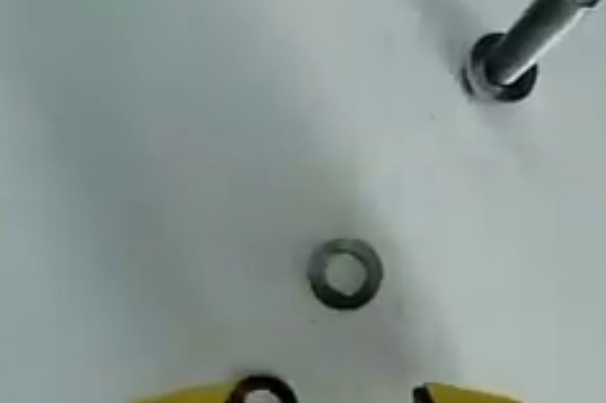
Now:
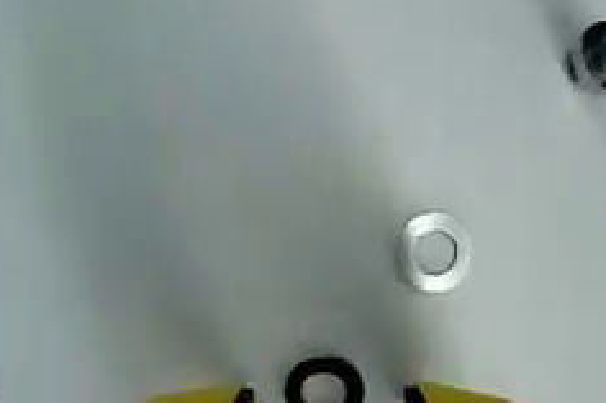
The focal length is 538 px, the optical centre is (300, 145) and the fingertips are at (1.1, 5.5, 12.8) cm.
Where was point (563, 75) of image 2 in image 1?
[459, 89]
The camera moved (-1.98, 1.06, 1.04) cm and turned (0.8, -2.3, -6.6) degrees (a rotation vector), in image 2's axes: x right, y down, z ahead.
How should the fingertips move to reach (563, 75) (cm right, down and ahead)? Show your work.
Match in image 1: (459, 89)
Lens distortion: too large to triangulate
Estimated depth ≈ 13.3 cm
Right of the camera ≈ 7.1 cm
Down from the camera ≈ -1.9 cm
Offset = (right, down, depth) − fingertips = (7.1, -1.9, 13.3) − (1.1, 5.5, 12.8) = (6.0, -7.4, 0.5) cm
Would the fingertips close on that exact spot? no
